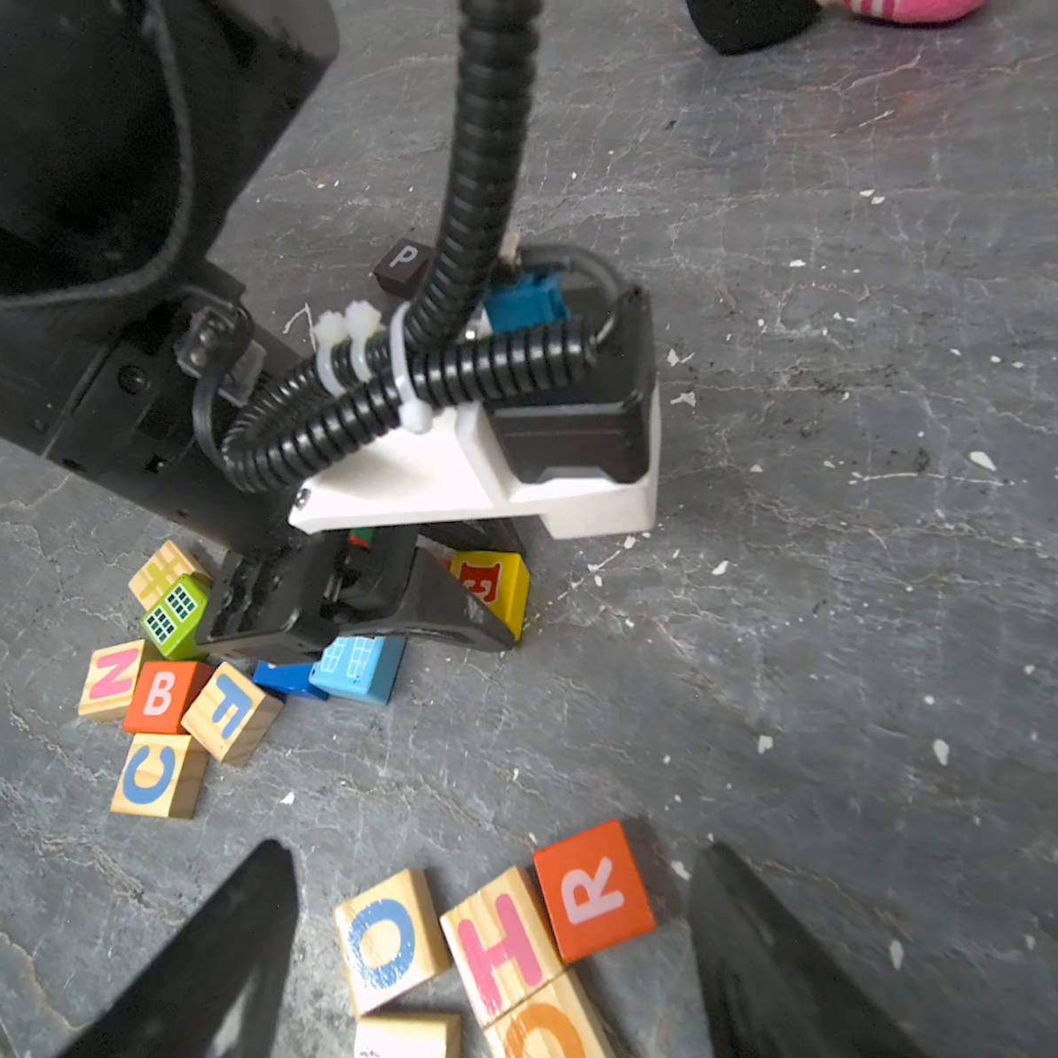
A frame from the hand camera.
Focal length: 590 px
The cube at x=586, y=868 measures 30 millimetres across.
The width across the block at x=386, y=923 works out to 32 millimetres.
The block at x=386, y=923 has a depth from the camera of 194 millimetres.
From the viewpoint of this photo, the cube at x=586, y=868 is 184 millimetres away.
